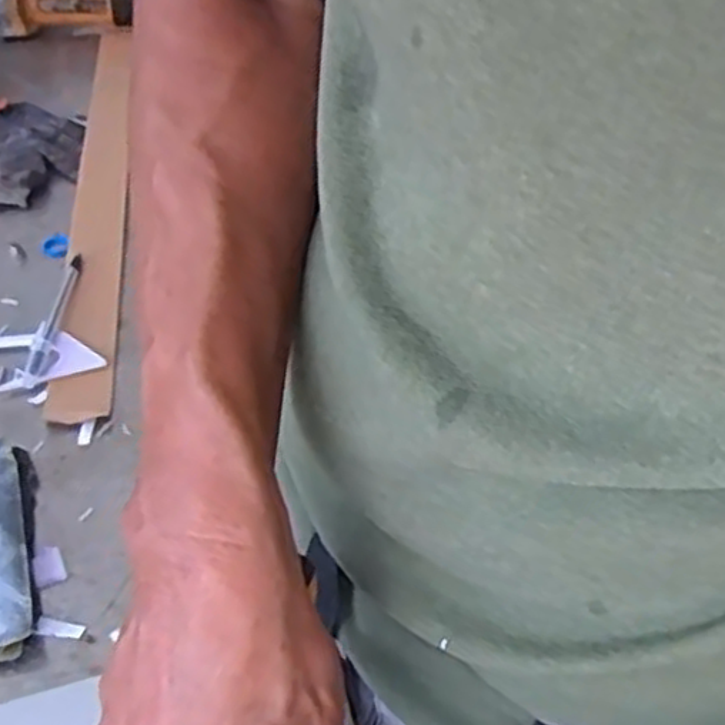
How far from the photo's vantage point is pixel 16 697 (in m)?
0.405

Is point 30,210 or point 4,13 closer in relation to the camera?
point 30,210

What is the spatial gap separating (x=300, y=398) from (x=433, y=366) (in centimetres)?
8.0

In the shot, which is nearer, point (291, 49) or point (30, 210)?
point (291, 49)

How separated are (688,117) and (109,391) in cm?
45.6

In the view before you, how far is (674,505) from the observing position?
0.236 metres

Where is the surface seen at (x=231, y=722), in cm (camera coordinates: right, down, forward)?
(-3.8, 10.5, 25.9)

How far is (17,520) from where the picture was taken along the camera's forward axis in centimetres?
47.5

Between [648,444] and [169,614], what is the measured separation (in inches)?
5.70

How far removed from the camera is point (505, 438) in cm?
24.0

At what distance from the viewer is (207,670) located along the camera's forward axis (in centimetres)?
25.9

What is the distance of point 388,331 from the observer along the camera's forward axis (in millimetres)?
264

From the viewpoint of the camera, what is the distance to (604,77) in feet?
0.600

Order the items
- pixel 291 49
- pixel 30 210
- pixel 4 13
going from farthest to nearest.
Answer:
pixel 4 13
pixel 30 210
pixel 291 49

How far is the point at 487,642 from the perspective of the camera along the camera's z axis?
283 mm

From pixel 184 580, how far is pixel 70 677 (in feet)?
0.622

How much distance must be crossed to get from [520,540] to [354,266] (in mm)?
94

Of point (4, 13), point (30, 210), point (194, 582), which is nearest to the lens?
point (194, 582)

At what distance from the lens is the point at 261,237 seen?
1.036ft

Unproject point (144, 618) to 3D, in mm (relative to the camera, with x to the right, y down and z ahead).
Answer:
(-65, 77, 270)

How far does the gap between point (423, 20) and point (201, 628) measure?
17.1cm

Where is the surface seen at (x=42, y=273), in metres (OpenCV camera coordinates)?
(-0.234, -0.062, 0.690)
